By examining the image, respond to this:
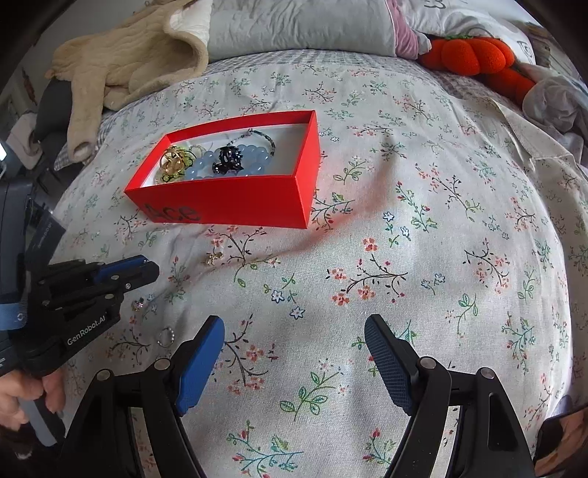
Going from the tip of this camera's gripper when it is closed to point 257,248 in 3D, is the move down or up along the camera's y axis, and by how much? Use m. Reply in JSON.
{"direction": "up", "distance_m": 0.044}

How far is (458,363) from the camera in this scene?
0.379 ft

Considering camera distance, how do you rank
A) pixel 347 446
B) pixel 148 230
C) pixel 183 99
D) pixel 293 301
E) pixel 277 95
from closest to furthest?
pixel 347 446 → pixel 293 301 → pixel 148 230 → pixel 277 95 → pixel 183 99

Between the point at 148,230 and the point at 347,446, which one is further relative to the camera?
the point at 148,230

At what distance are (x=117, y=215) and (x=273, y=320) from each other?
0.25 m

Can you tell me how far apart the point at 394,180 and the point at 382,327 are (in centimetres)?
14.3

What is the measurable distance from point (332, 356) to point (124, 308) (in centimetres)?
19.1

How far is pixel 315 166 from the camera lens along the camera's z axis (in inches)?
7.46

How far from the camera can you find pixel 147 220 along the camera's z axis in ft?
0.72

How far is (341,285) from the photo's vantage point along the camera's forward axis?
15.4cm

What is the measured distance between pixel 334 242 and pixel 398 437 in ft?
0.46

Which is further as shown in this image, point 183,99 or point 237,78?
point 183,99

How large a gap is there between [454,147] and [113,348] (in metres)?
0.44

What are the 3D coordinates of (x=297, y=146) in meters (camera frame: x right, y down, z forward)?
(0.002, -0.090, 0.167)

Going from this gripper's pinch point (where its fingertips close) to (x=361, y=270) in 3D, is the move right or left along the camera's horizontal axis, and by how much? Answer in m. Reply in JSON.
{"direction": "right", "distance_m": 0.046}

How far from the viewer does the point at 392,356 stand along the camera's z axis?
0.259 ft

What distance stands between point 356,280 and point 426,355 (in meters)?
0.07

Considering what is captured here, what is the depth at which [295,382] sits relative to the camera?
0.12 metres

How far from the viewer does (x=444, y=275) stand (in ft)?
0.48

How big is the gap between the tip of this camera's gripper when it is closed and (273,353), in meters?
0.03

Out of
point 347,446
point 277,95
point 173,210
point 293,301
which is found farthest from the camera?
point 277,95

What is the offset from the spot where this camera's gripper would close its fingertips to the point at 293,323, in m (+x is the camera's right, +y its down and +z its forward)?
(-0.002, 0.006, 0.016)

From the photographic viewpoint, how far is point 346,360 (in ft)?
0.43

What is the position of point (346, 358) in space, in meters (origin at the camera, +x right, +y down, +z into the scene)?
(0.033, 0.064, 0.132)

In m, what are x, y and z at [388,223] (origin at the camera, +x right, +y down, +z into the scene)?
(0.072, -0.027, 0.162)

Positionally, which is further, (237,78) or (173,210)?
(237,78)

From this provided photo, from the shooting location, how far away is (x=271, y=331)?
14.4 cm
